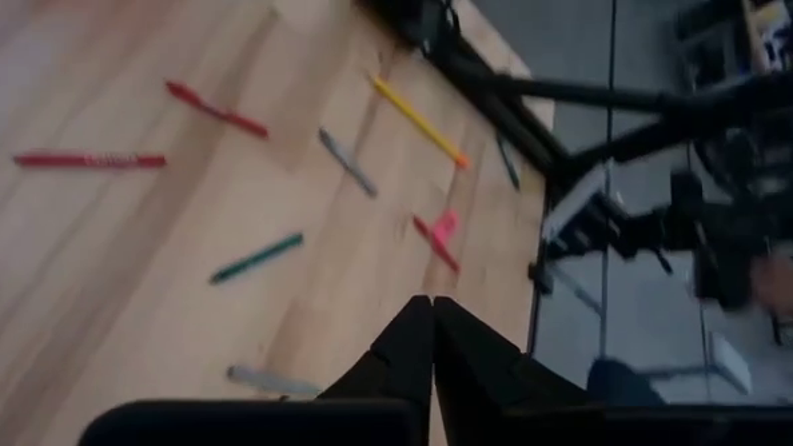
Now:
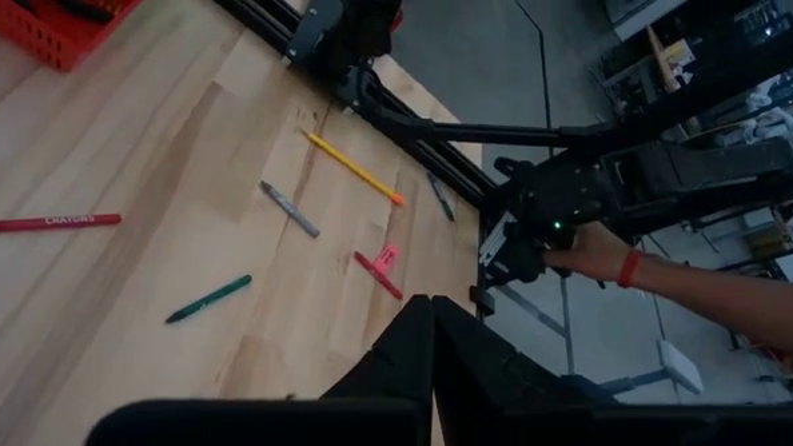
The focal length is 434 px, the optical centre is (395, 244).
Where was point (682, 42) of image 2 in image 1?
[779, 3]
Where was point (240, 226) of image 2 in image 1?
[294, 178]
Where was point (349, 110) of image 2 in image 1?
[418, 53]
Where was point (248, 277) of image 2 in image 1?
[300, 235]
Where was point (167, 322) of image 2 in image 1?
[211, 282]
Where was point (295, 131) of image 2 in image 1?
[358, 73]
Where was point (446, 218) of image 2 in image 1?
[511, 185]
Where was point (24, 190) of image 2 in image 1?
[62, 119]
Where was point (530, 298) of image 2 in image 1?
[571, 273]
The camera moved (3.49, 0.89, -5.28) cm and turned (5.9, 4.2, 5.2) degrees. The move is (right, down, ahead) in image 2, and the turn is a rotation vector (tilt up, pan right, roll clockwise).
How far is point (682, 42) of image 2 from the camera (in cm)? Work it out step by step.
Same point in image 1: (779, 3)
Lens distortion: small
With the camera's turn undone = (779, 3) rotated by (-5.9, -4.2, -5.2) degrees = (690, 41)
Shift in x = 690 - 682 = 8 px, too small to triangulate
Depth ≈ 494.6 cm
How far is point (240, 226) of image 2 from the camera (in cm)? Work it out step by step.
Same point in image 1: (294, 178)
Lens distortion: small
With the camera's turn undone = (294, 178) rotated by (-5.9, -4.2, -5.2) degrees = (257, 233)
Shift in x = 257 - 240 = 17 px
Pixels from centre = 257 - 395 = -138 px
Depth = (focal length × move right - pixels from centre × move ahead) / shift = (434 × 3.49 - (-138) × (-5.28)) / 17 = (1514.66 - 728.64) / 17 = 786.02 / 17 = 46.2 cm
